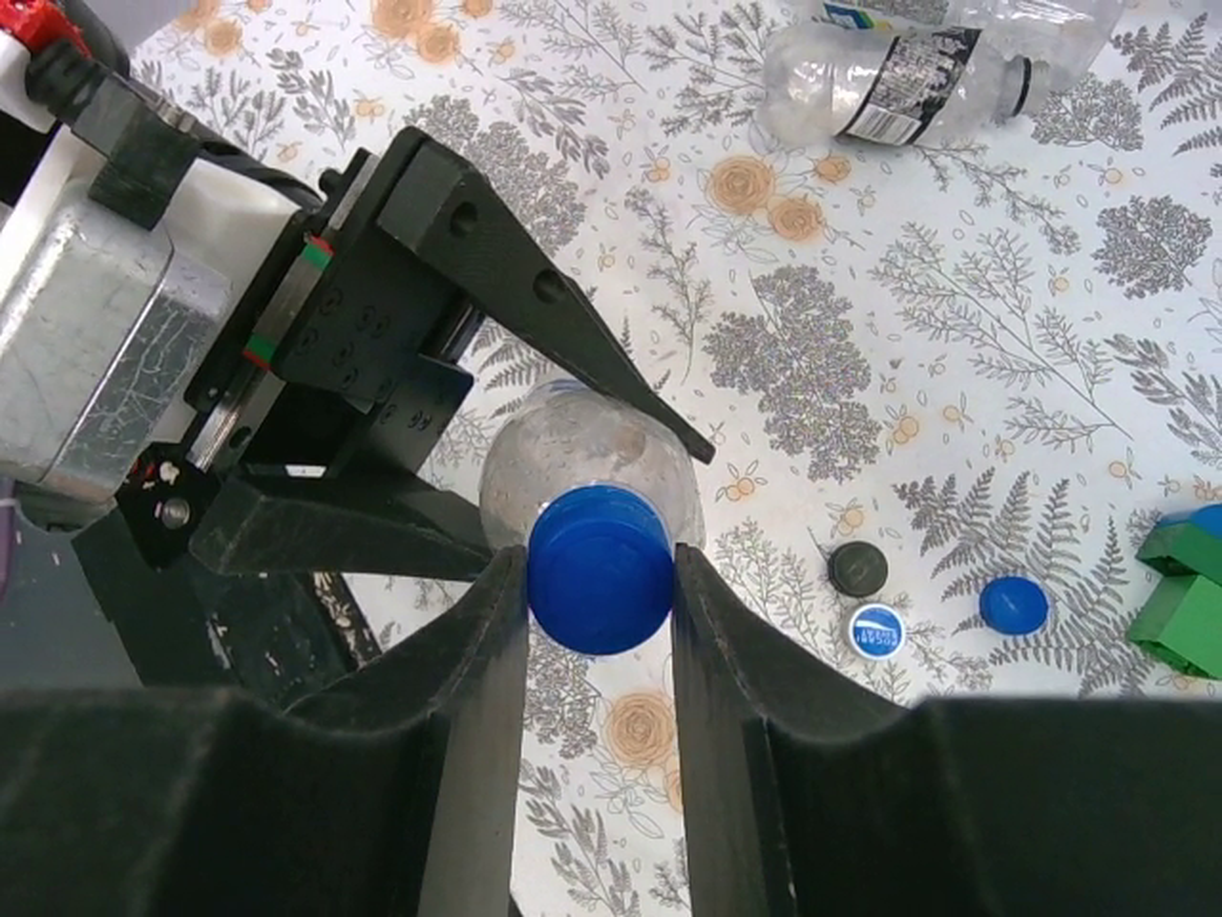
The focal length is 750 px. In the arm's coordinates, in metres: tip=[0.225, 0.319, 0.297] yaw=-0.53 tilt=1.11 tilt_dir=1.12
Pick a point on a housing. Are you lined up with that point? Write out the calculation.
Housing: pixel (86, 325)
Spot straight below the gripper: (604, 563)
Offset right in the picture ≈ -0.061 m
Offset up in the picture ≈ 0.027 m
Picture right, in the arm's axes = (cos(yaw), sin(yaw)) = (cos(-0.53), sin(-0.53)) = (0.863, -0.506)
Picture up, in the arm's axes = (-sin(yaw), cos(yaw)) = (0.506, 0.863)
Move = offset right × picture right + offset up × picture up = -0.061 × (0.863, -0.506) + 0.027 × (0.506, 0.863) = (-0.039, 0.054) m
New position = tip + move = (0.225, 0.319) + (-0.039, 0.054) = (0.186, 0.373) m
Distance to move = √((-0.039)² + 0.054²) = 0.067 m
Lined up (within 0.02 m)? 0.067 ≥ 0.02, so no
